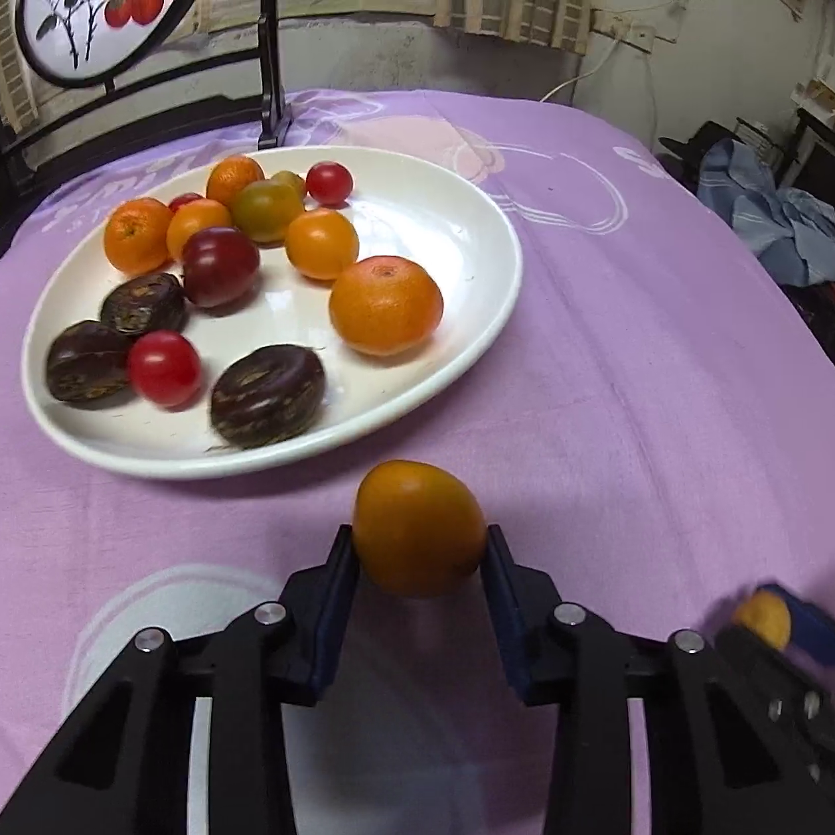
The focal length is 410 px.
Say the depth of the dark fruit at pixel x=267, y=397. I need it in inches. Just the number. 5
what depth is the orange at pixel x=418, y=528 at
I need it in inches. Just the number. 4
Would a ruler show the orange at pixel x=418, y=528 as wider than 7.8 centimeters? No.
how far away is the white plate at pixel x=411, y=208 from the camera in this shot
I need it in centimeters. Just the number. 22
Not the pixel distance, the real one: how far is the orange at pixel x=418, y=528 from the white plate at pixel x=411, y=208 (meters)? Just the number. 0.20
